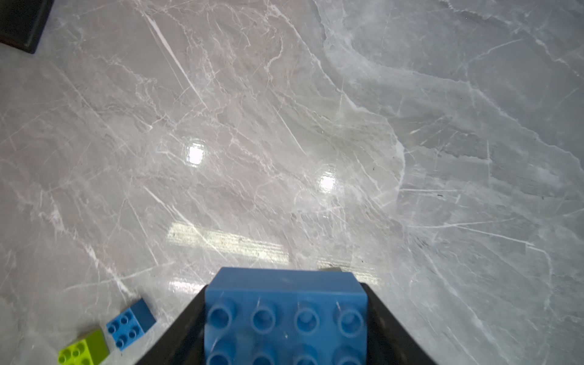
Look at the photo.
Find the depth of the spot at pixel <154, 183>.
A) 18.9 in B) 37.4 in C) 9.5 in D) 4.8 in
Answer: C
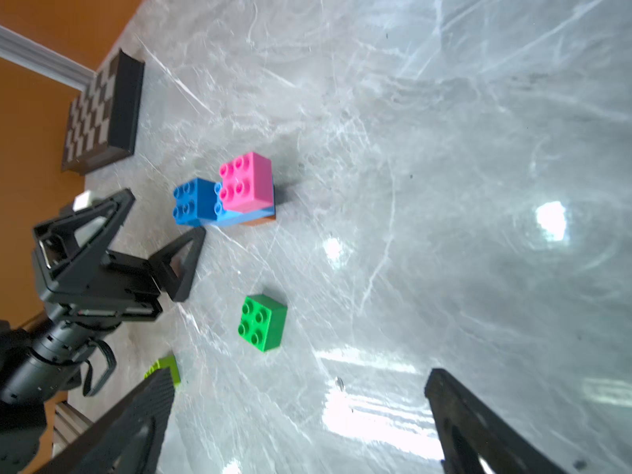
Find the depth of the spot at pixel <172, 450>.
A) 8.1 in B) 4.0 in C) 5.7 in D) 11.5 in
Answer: D
